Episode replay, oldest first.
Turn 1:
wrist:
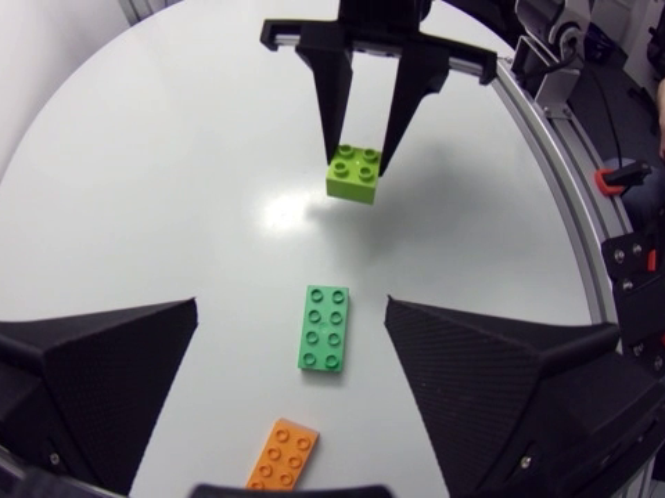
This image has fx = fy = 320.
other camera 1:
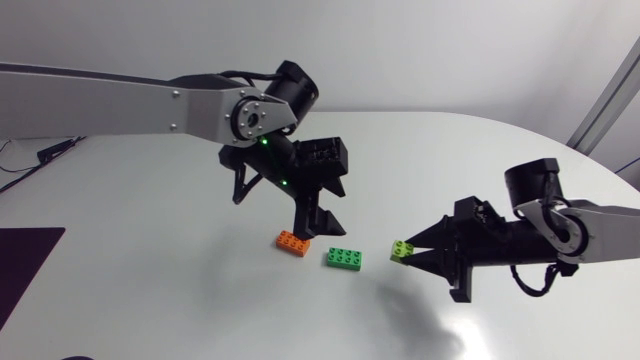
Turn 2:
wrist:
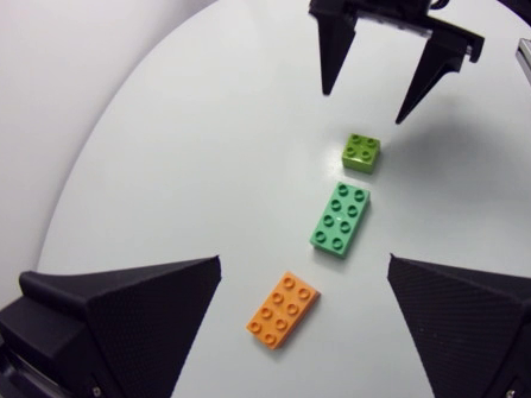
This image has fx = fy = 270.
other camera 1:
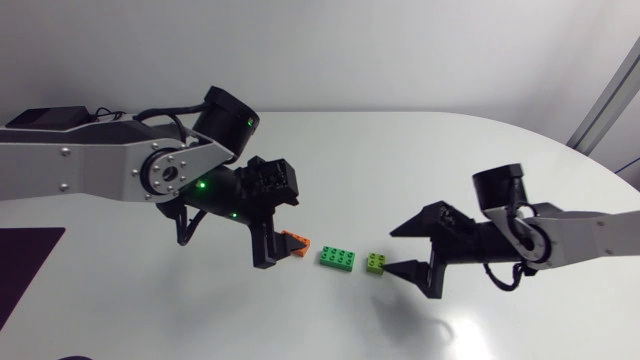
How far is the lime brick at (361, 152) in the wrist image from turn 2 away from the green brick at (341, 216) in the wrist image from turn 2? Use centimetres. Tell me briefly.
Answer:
They're about 6.8 cm apart.
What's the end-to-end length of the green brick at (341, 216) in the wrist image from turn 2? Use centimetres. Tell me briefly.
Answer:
Looks like 6.3 cm.
